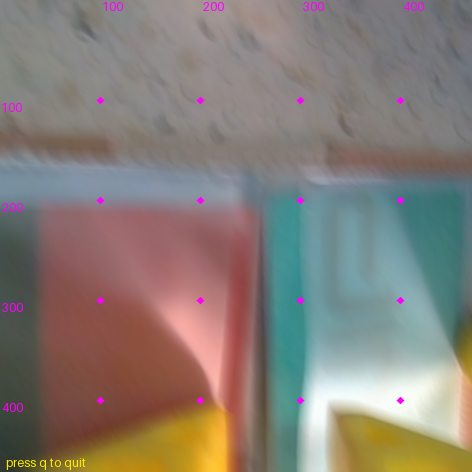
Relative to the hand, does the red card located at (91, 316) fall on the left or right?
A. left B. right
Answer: A
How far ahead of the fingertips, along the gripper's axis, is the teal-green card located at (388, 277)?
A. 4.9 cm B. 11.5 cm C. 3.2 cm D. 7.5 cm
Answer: C
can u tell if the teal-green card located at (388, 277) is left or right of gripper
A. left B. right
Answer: B
